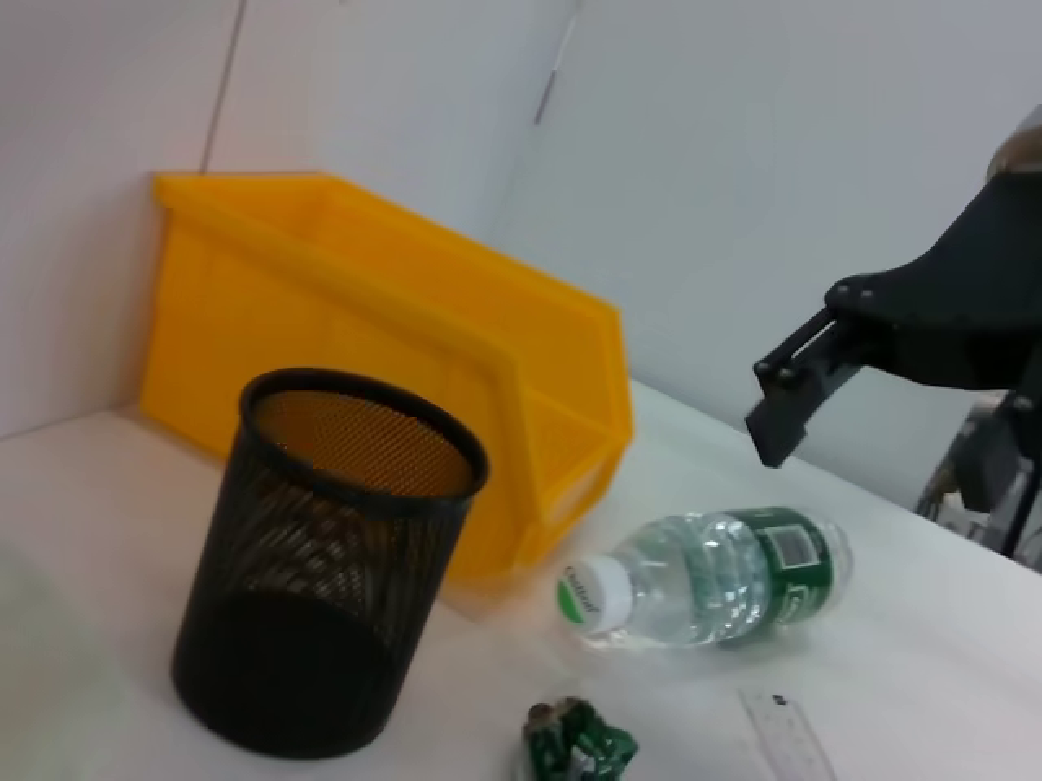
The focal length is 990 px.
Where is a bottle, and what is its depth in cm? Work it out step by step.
Pixel: (696, 578)
Edges: (699, 515), (710, 641)
Apparent size = sqrt((710 - 699)**2 + (641 - 515)**2) = 126 px
True size ~ 5.8 cm
Depth = focal length * true size / apparent size = 990 * 5.8 / 126 = 45.6 cm
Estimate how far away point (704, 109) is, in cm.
76.9
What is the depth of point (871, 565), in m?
0.64
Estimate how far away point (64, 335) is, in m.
0.43
